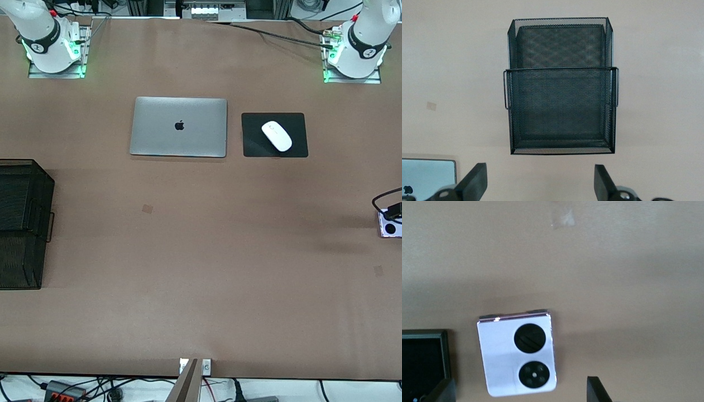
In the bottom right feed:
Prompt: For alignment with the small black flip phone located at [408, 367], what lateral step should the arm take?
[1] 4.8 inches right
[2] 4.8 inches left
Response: 2

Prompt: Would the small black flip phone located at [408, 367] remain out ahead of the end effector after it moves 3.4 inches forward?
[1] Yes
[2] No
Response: 2

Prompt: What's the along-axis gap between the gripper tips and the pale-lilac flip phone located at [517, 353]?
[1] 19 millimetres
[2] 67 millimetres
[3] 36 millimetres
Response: 2

